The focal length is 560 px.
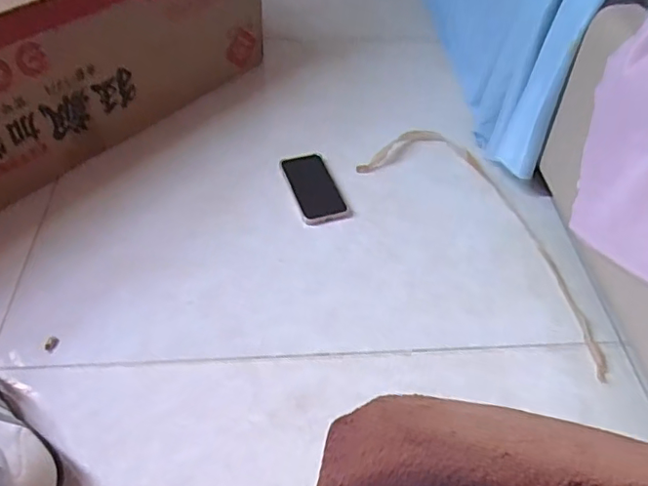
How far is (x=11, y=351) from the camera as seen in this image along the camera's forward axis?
689 millimetres

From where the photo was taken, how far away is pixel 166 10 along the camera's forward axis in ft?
2.966

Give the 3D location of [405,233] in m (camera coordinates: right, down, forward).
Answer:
(0.124, -0.014, 0.847)

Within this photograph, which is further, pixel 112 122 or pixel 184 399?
pixel 112 122

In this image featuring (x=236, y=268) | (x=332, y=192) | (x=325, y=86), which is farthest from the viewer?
(x=325, y=86)

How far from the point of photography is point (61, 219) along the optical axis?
84.5 centimetres

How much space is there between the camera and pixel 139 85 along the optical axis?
36.69 inches

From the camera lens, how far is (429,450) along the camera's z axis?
0.973 ft

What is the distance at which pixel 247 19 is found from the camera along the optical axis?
1.045 metres

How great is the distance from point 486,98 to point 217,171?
47.5 cm

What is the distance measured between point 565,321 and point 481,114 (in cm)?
40.4

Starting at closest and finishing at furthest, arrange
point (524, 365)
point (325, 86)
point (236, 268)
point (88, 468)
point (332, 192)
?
point (88, 468), point (524, 365), point (236, 268), point (332, 192), point (325, 86)

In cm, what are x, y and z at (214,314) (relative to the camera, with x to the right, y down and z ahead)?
(-14.6, 9.5, 74.3)

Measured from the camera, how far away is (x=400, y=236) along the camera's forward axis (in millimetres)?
844

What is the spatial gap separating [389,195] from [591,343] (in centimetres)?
36.4

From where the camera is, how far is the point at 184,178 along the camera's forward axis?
90.6 cm

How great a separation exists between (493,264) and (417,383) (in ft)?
0.764

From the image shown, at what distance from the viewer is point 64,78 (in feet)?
2.647

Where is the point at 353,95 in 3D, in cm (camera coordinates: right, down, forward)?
(6.0, -29.9, 112.9)

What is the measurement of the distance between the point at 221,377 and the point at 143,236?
0.253 meters

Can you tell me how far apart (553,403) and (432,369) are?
5.92 inches

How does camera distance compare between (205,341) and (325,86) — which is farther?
(325,86)

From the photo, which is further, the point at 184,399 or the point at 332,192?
the point at 332,192
